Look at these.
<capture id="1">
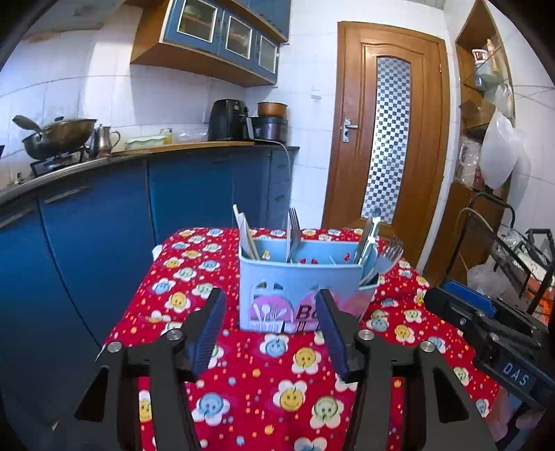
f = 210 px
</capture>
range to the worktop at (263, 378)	20.4 cm
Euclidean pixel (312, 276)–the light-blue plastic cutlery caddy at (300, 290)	2.2 cm
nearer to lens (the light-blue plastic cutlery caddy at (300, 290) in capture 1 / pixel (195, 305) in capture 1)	the light-blue plastic cutlery caddy at (300, 290) in capture 1
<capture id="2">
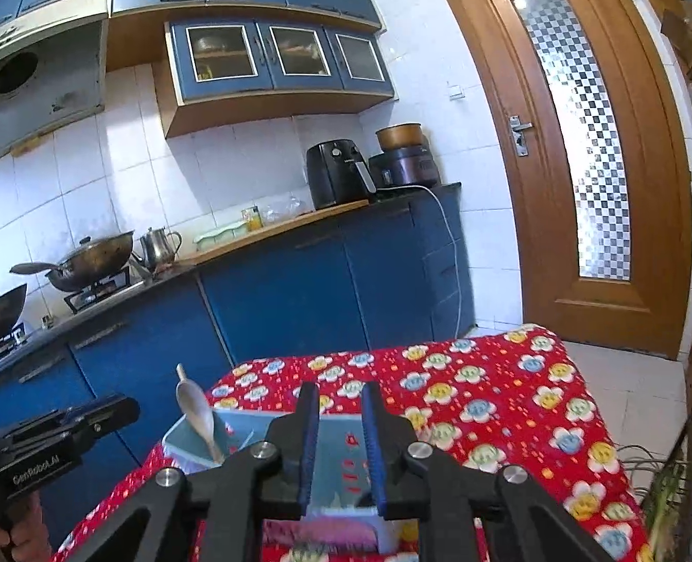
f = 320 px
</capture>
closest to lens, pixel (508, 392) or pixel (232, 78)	pixel (508, 392)
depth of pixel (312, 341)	95.9 cm
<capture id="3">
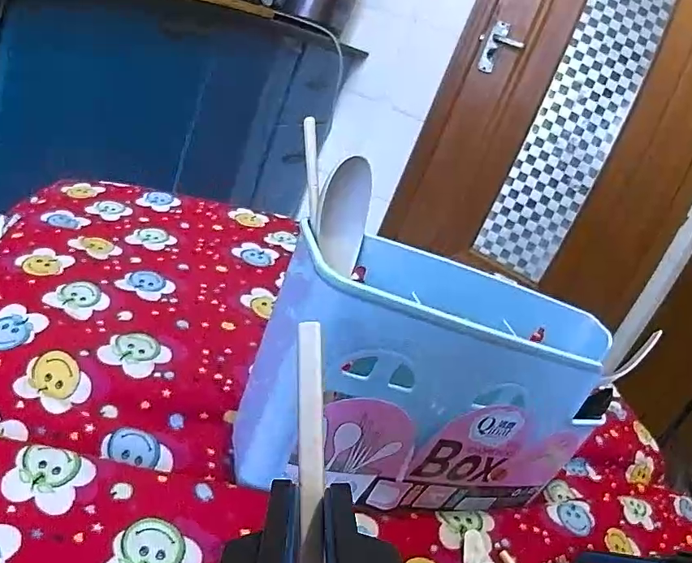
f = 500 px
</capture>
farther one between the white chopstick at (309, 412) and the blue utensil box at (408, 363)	the blue utensil box
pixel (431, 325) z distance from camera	18.2 cm
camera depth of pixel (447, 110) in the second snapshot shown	131.3 cm
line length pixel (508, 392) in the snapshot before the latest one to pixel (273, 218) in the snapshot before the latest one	104.1 cm
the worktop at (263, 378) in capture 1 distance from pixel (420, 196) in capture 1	157.9 cm
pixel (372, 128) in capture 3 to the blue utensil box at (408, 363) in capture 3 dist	151.1 cm
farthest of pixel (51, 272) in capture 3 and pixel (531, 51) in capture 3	pixel (531, 51) in capture 3
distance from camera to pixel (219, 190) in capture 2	123.2 cm
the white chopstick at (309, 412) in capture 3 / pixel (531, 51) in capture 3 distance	153.6 cm
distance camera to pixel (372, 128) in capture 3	160.1 cm
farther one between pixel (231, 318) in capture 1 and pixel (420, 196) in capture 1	pixel (420, 196) in capture 1
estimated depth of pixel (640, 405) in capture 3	125.6 cm
